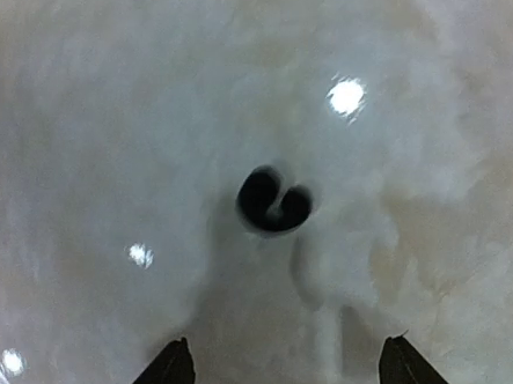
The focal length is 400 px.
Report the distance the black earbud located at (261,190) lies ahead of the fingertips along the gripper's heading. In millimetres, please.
69 millimeters.

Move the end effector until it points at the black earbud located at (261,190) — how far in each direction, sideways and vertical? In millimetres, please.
Left by 9 millimeters, up by 12 millimeters.

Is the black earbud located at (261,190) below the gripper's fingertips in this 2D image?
No.

